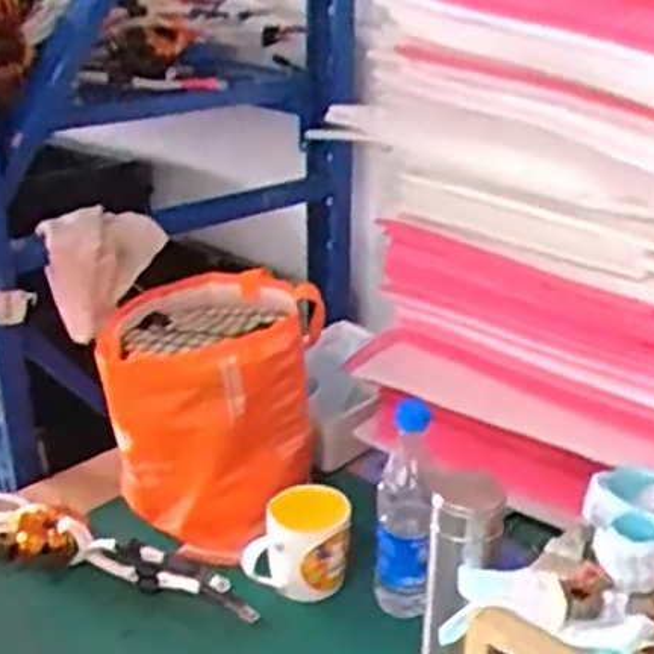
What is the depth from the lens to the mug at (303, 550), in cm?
93.0
